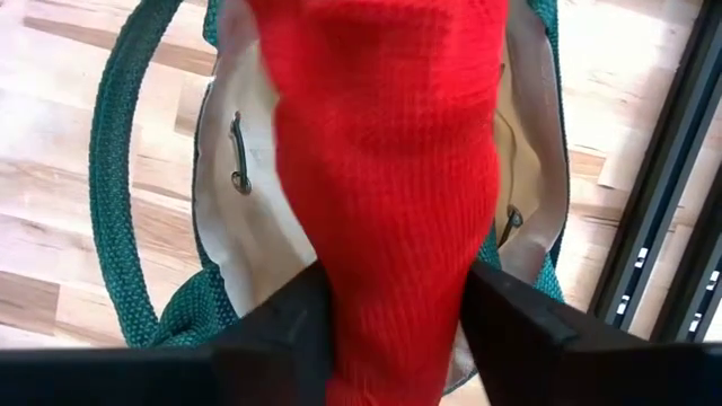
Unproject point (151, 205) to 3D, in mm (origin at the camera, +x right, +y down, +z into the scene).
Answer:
(-161, 2, 270)

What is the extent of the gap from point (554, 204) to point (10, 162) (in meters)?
0.354

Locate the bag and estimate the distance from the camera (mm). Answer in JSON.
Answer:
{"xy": [231, 244], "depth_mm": 122}

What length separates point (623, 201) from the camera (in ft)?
0.877

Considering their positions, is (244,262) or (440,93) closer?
(440,93)

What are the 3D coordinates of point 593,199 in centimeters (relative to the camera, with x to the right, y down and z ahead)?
(16.5, -0.3, 26.7)

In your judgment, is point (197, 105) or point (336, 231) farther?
point (197, 105)

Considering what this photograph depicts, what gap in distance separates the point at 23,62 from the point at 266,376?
32.9 cm

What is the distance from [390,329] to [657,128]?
0.278 meters

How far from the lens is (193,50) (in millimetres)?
253

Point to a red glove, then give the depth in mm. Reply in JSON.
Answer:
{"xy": [388, 169], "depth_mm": 76}

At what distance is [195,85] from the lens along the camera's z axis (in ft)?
0.841

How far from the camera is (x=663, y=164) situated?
0.252m

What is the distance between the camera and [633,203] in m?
0.265

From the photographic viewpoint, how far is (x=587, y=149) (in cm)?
26.2

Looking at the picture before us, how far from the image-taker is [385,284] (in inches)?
3.19

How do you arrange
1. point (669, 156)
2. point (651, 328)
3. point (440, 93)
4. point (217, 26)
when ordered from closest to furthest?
point (440, 93) → point (217, 26) → point (669, 156) → point (651, 328)

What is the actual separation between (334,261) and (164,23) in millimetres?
106

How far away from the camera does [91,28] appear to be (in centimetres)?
25.0
